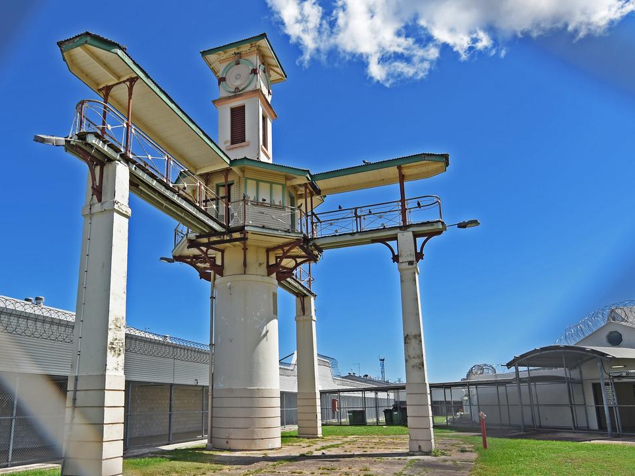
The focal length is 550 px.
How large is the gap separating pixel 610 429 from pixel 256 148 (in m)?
22.3

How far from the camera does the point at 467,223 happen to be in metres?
23.1

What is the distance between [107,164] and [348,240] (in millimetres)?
12608

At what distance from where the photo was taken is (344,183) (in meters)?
27.1

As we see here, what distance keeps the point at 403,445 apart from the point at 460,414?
2107cm

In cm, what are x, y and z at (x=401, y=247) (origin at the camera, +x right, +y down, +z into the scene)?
(346, 39, 2327)

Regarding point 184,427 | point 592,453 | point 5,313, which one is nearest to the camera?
point 5,313

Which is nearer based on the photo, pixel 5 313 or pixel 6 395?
pixel 5 313

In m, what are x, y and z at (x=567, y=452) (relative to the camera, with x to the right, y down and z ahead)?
(8.78, 7.56, 20.10)

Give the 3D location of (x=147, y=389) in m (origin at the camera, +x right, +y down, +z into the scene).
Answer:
(-9.10, 8.09, 28.88)

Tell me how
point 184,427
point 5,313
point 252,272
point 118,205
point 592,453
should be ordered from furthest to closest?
point 184,427, point 252,272, point 592,453, point 5,313, point 118,205

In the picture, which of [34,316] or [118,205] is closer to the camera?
[118,205]

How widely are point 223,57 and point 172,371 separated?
15890mm

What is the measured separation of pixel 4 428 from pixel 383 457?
14905 mm

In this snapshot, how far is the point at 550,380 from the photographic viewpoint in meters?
35.5

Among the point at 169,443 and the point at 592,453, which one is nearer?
the point at 592,453

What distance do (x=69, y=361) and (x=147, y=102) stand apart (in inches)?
380

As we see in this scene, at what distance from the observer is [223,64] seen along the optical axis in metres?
28.1

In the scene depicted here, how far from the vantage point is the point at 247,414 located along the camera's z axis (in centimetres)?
2164

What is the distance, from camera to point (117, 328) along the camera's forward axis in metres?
13.0

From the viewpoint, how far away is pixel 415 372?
2130 cm

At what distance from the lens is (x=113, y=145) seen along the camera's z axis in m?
14.3

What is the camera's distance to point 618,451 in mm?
20216
